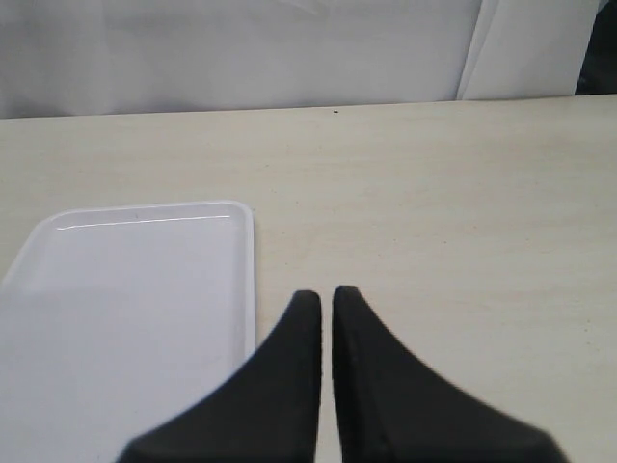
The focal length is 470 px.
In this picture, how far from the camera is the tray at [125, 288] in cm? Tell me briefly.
Depth: 40.1 centimeters.
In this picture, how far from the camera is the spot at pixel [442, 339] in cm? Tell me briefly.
Depth: 35.7 centimeters.
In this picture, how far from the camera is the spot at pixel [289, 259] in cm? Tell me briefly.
Depth: 42.8 centimeters.
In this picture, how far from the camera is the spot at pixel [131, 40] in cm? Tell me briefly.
Depth: 64.8 centimeters.
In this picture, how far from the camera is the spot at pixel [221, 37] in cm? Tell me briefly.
Depth: 65.5 centimeters.
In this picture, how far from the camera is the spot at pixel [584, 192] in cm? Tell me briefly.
Depth: 52.3 centimeters.
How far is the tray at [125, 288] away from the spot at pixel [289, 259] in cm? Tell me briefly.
It comes to 14.1 centimeters.
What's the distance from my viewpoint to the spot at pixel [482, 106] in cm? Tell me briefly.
Roughly 71.9 centimeters from the viewpoint.
